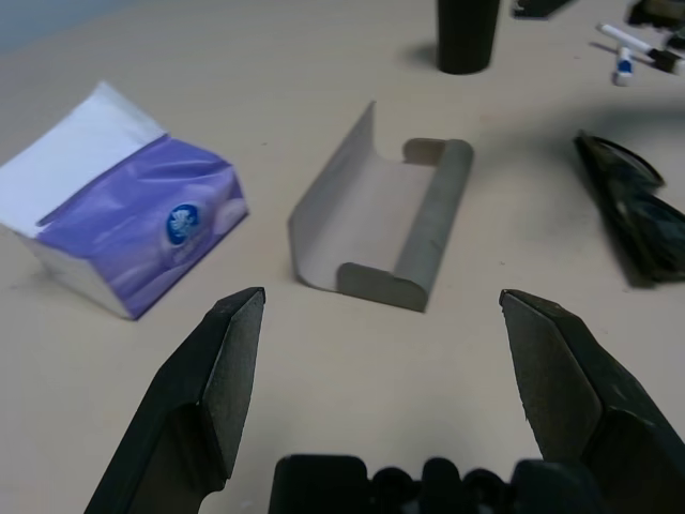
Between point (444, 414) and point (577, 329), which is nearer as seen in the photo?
point (577, 329)

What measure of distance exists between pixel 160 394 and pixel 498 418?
15.7 centimetres

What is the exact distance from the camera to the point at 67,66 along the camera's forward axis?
0.683 meters

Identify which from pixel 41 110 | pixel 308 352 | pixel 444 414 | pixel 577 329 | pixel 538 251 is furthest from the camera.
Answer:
pixel 41 110

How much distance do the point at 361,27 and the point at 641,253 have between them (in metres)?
0.537

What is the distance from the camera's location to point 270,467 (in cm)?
18.5

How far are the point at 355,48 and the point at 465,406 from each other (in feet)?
1.657

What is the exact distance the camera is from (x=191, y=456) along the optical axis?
0.079m

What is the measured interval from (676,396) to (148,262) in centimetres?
27.6

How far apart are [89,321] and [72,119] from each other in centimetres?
12.8

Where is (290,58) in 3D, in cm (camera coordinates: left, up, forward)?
(7.0, 26.9, 56.3)

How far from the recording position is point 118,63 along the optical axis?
2.150ft

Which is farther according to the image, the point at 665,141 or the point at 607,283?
the point at 665,141

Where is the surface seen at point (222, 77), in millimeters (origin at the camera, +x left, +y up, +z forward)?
(157, 236, 547)

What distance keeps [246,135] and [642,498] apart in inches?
16.25

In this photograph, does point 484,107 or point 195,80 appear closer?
point 484,107

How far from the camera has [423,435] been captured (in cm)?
18.6

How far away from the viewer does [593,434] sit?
2.93 inches

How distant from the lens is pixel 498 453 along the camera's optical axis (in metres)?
0.176

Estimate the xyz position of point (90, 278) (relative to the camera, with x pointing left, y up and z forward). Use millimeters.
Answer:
(145, -12, 240)

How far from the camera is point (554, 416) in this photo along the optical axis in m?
0.088

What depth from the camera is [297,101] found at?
462 millimetres

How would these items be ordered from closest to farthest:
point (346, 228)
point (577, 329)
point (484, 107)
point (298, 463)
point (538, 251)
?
1. point (298, 463)
2. point (577, 329)
3. point (538, 251)
4. point (346, 228)
5. point (484, 107)
